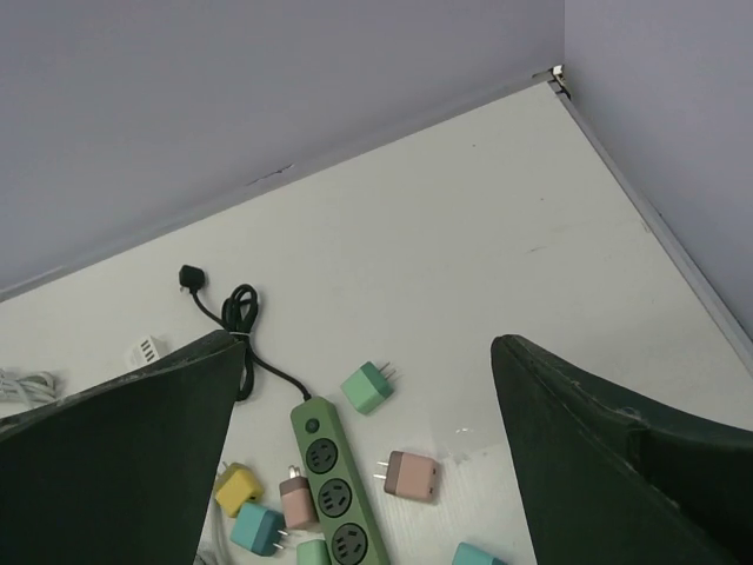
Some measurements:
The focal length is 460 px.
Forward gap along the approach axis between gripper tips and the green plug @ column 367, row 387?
Approximately 157 mm
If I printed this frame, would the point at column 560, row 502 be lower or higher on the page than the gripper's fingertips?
Lower
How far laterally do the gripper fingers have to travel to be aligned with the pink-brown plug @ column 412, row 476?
Right by 41 mm
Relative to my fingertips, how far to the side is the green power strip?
Left by 24 mm
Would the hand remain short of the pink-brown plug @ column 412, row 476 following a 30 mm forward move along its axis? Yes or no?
Yes
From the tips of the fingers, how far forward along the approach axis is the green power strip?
Approximately 30 mm
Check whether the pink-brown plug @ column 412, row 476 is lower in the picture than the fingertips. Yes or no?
Yes
